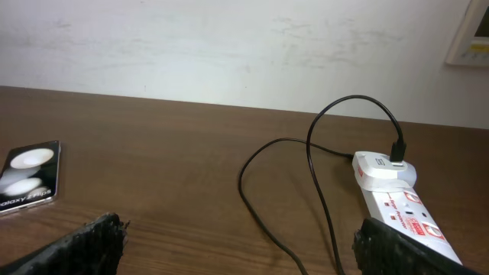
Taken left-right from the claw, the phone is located 33.0 centimeters to the left.
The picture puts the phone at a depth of 38.3 centimeters.
